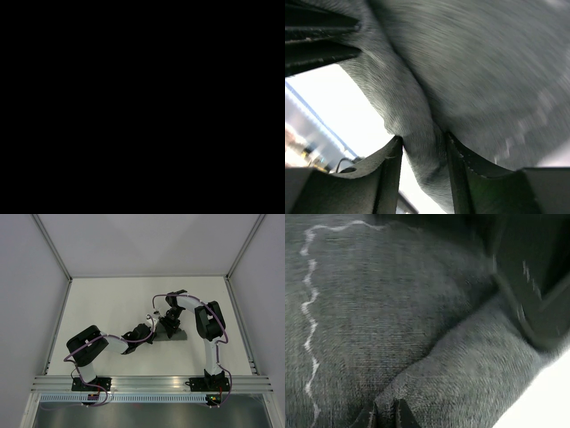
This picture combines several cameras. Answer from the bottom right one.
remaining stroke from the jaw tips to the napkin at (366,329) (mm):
41
